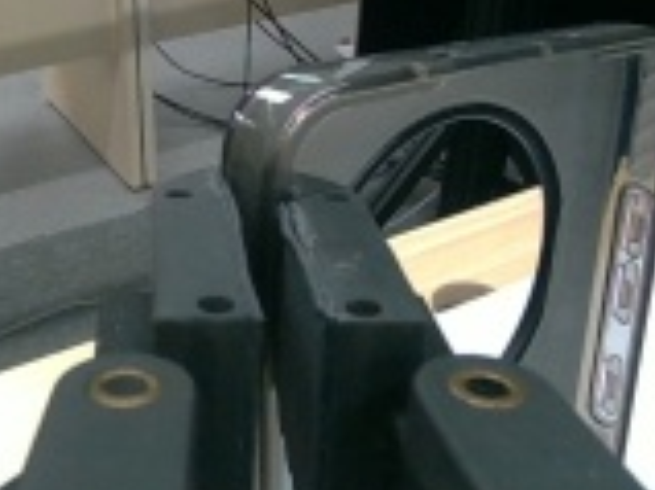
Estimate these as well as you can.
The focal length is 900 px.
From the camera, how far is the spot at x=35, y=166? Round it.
2.0 m
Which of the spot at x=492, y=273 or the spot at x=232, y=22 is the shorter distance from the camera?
the spot at x=492, y=273
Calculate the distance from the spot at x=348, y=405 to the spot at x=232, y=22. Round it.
1.8 m
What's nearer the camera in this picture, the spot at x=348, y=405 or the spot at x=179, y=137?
the spot at x=348, y=405
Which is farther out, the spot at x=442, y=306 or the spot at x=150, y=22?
the spot at x=150, y=22
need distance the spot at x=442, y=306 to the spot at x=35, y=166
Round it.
1.6 m
